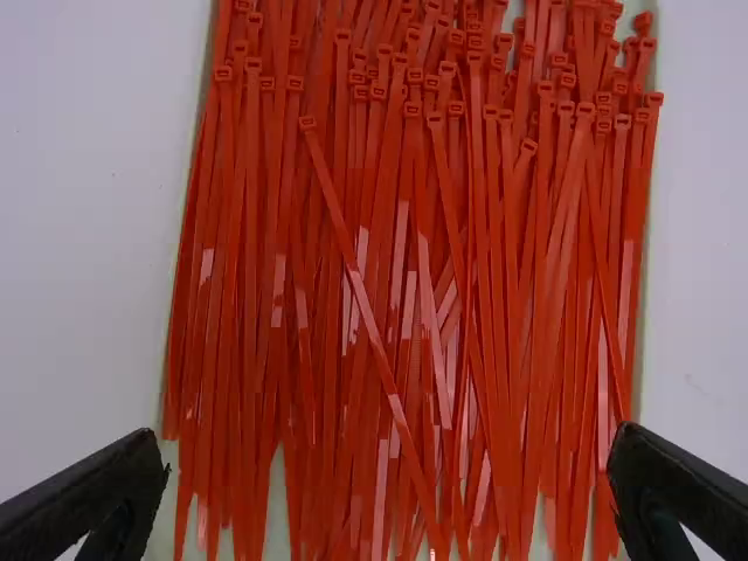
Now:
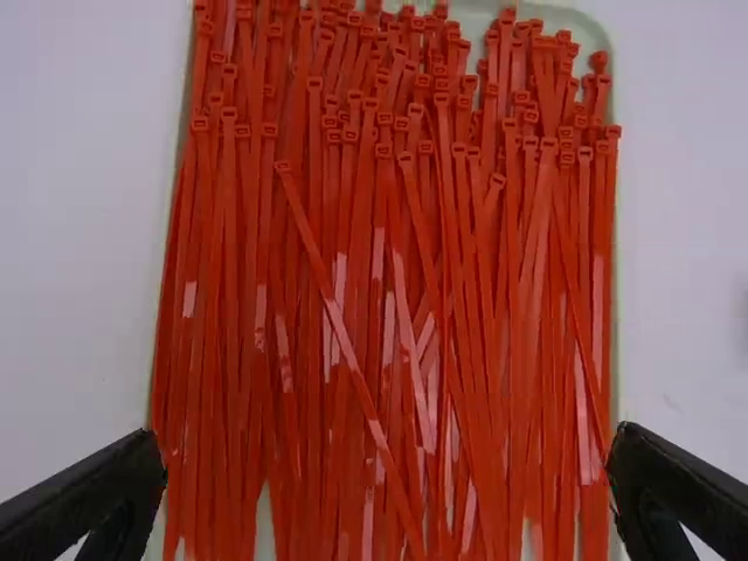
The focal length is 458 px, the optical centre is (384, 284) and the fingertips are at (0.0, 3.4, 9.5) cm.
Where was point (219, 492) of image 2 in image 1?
[233, 453]
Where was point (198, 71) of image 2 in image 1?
[222, 19]
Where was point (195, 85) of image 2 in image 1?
[219, 33]
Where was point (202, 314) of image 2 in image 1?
[220, 280]
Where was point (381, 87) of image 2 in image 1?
[412, 42]
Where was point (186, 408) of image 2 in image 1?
[202, 372]
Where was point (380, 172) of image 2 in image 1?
[408, 133]
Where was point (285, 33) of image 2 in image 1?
out of view
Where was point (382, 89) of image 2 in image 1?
[413, 44]
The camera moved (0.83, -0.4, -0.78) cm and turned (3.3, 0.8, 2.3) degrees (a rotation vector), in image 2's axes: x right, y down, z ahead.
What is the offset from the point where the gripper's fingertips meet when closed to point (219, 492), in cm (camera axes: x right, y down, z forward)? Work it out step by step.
In image 1: (233, 453)
Lens distortion: small
With the camera's turn undone = (233, 453) rotated by (-3.3, -0.8, -2.3) degrees = (230, 491)
Disparity in x = 230 - 219 = 11 px
Pixels from centre = 230 - 384 = -154 px
Depth = (focal length × move right - pixels from centre × move ahead) / disparity = (458 × 0.83 - (-154) × (-0.78)) / 11 = (380.14 - 120.12) / 11 = 260.02 / 11 = 23.6 cm
Right of the camera = (x - centre x) × depth / focal length = (219 - 384) × 23.6 / 458 = -8.5 cm
Down from the camera = (y - centre y) × depth / focal length = (492 - 284) × 23.6 / 458 = 10.7 cm
From the fingertips = (right, down, depth) - fingertips = (-8.5, 10.7, 23.6) - (0.0, 3.4, 9.5) = (-8.5, 7.3, 14.1) cm
If I closed now, would that point be between the fingertips? no
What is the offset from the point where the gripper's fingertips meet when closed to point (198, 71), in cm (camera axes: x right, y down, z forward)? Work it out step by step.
In image 1: (222, 19)
Lens distortion: small, but the parallax is too slight for a reliable depth
Depth by eye ≈ 25.3 cm
Right of the camera ≈ -10.4 cm
Down from the camera ≈ -11.9 cm
From the fingertips = (right, down, depth) - fingertips = (-10.4, -11.9, 25.3) - (0.0, 3.4, 9.5) = (-10.4, -15.3, 15.8) cm
If I closed now, would that point be between the fingertips? no
